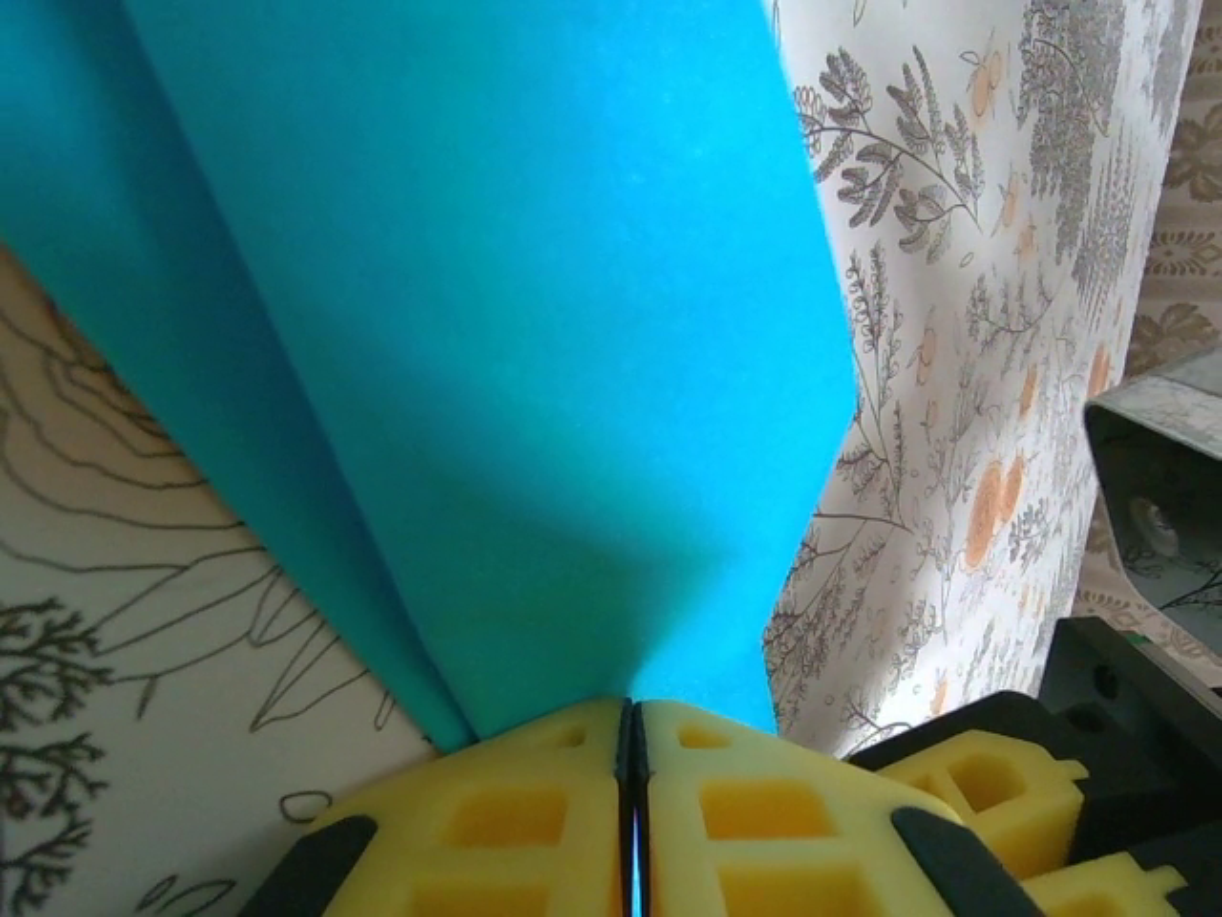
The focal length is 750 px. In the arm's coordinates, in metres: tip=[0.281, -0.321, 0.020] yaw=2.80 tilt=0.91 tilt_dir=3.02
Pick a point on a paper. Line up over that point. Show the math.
Paper: pixel (497, 325)
Where the gripper would land: (591, 713)
Error right in the image ≈ -0.017 m
Error up in the image ≈ 0.052 m
Image right, in the arm's axes = (cos(yaw), sin(yaw)) = (cos(2.80), sin(2.80)) = (-0.942, 0.335)
Image up, in the arm's axes = (-sin(yaw), cos(yaw)) = (-0.335, -0.942)
Move = error right · image right + error up · image up = -0.017 · (-0.942, 0.335) + 0.052 · (-0.335, -0.942) = (-0.001, -0.055) m
New position = tip + move = (0.281, -0.321) + (-0.001, -0.055) = (0.280, -0.376) m
Length of the move = √((-0.001)² + (-0.055)²) = 0.055 m
Lined up to begin with (within 0.02 m)? 0.055 ≥ 0.02, so no
